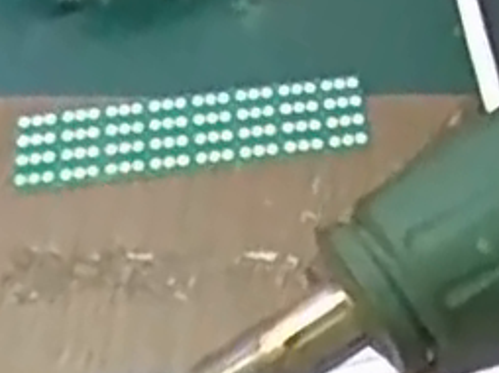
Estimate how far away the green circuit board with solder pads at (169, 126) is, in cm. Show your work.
Endpoints: (14, 152), (365, 110)
True span: about 10.4 cm
Apparent span = sqrt((365 - 14)^2 + (152 - 110)^2) = 354 px
Focal length: about 1180 px
Depth = focal length * true span / apparent span = 1180 * 10.4 / 354 = 34.7 cm
